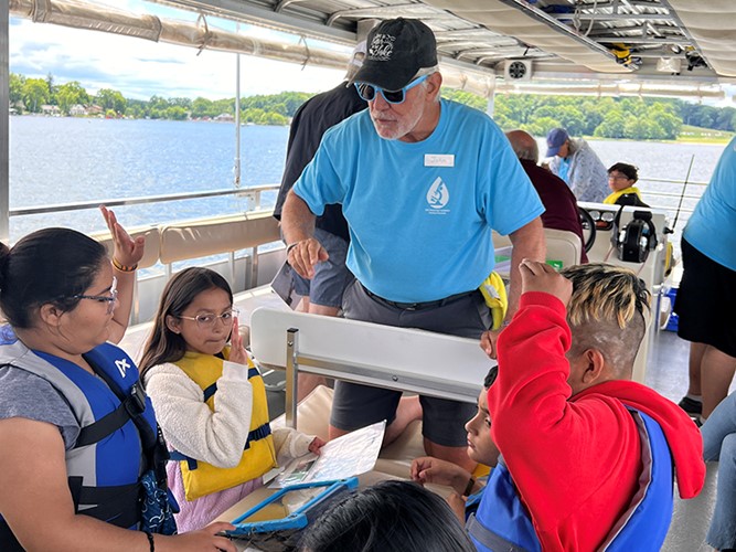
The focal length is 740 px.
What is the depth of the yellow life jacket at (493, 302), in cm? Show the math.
Endpoints: (488, 276), (503, 324)
Actual span ≈ 16.3 cm
Apparent span = √((503 - 488)² + (324 - 276)²) = 50 px
Depth = focal length × actual span / apparent span = 740 × 16.3 / 50 = 241.2 cm
